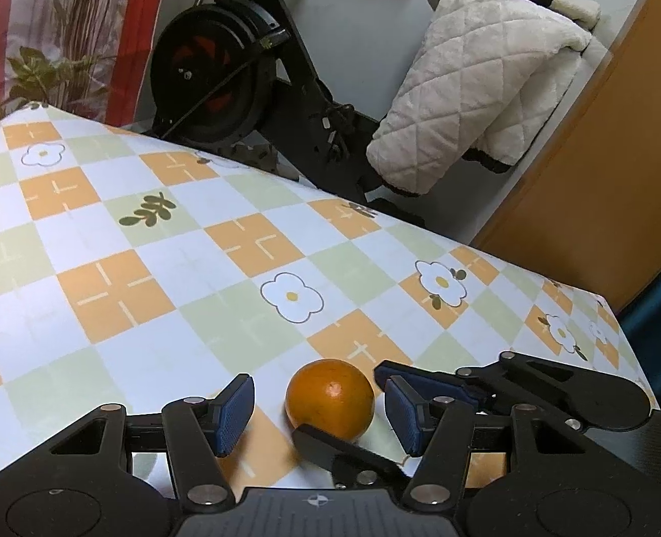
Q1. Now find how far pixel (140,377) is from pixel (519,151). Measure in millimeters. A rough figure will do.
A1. 757 millimeters

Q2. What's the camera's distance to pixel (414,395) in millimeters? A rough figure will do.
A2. 124 millimeters

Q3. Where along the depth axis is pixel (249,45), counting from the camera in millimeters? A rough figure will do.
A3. 863 millimeters

